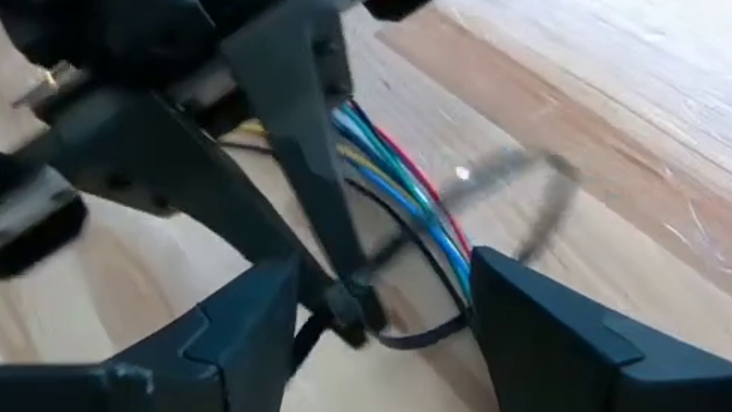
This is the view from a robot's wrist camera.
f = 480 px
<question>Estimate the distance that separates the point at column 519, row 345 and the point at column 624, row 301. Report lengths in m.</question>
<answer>0.101 meters</answer>
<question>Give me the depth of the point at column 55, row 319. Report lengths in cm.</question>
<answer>20.4 centimeters</answer>
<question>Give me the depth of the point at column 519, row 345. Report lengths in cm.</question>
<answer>8.3 centimeters</answer>
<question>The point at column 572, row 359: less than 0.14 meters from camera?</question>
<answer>Yes</answer>
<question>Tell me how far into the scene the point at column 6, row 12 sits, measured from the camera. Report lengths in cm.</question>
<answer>9.7 centimeters</answer>
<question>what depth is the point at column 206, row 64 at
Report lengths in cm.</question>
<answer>10.9 centimeters</answer>
